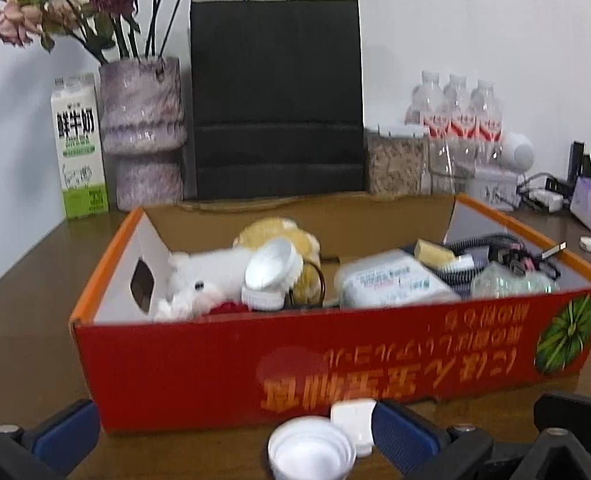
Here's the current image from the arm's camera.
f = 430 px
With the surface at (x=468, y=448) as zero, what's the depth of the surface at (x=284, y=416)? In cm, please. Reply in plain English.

The front-to-back separation from the surface at (x=468, y=448) back to the surface at (x=284, y=416) is 12.6 centimetres.

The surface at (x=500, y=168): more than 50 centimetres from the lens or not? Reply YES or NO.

YES.

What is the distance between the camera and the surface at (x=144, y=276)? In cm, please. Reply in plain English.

From where the picture was taken, the surface at (x=144, y=276) is about 29.9 centimetres away.

